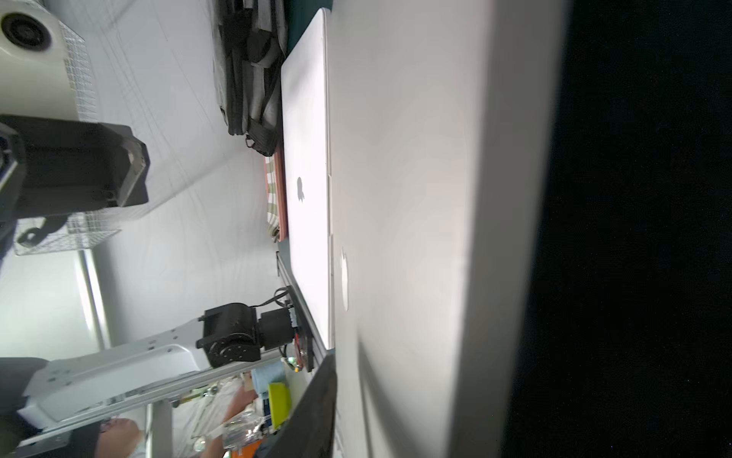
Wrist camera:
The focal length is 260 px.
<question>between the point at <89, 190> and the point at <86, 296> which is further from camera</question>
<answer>the point at <86, 296></answer>
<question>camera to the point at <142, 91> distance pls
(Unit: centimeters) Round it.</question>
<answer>about 56 centimetres</answer>
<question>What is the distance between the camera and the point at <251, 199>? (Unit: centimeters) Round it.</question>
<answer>about 70 centimetres</answer>
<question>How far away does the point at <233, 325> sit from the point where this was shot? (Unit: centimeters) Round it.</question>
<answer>about 40 centimetres</answer>
